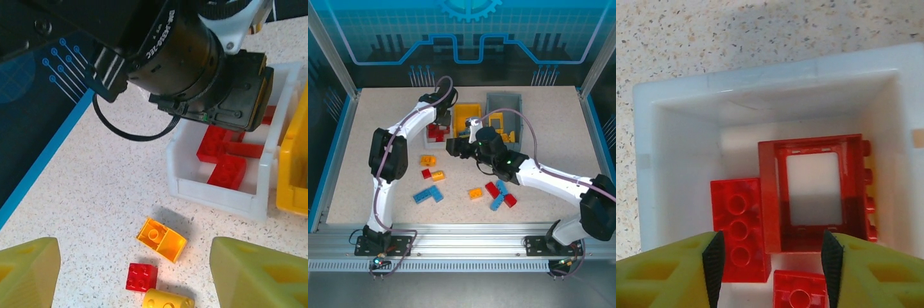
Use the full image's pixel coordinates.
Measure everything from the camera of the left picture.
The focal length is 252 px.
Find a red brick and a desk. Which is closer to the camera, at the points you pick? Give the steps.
Red brick: pixel (141, 277), depth ≈ 30.5 cm
Desk: pixel (98, 193), depth ≈ 45.3 cm
Compare the depths: 30.5 < 45.3
Answer: red brick
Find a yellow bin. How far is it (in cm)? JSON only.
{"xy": [300, 160], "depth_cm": 26.3}
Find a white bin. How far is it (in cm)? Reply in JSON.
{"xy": [213, 189], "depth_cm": 29.0}
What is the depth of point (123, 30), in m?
0.106
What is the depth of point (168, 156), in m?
0.318
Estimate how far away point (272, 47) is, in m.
0.429
